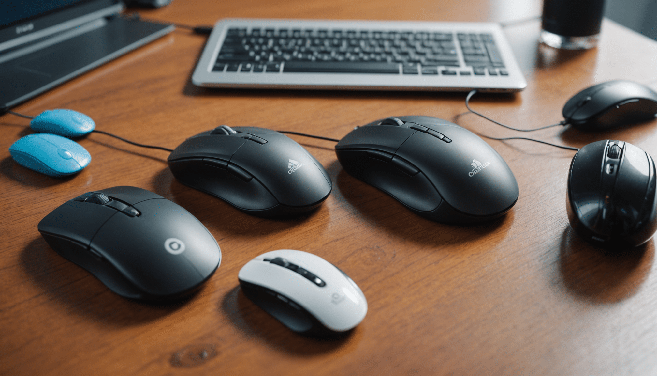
In real life, the spacebar key at [341, 66] is about 4.2 in long.
In camera coordinates, the computer mouse at [133, 243] has a depth of 13.2 in.
Between the white computer mouse at [304, 291] and the spacebar key at [341, 66], the greater distance from the camera belongs to the spacebar key.
Measured end to end, the computer mouse at [133, 243] is approximately 4.2 in.
Edge to edge, the computer mouse at [133, 243] spans 2.5 in.
